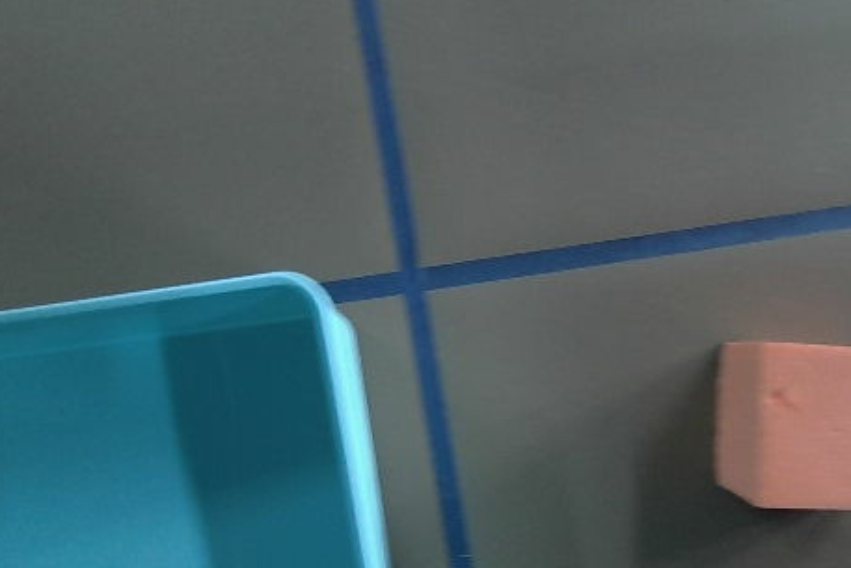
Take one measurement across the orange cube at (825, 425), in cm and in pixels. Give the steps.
Physical span: about 5.7 cm
Opposite edges: (823, 507), (827, 347)
Span in pixels = sqrt((827 - 823)^2 + (507 - 347)^2) = 160 px
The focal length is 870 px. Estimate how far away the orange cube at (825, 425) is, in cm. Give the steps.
Depth = focal length * physical span / span in pixels = 870 * 5.7 / 160 = 31.0 cm
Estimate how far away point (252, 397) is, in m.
0.349
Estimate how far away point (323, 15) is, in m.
0.348
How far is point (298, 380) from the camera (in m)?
0.350
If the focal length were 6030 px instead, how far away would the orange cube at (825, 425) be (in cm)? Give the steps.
Depth = focal length * physical span / span in pixels = 6030 * 5.7 / 160 = 214.8 cm
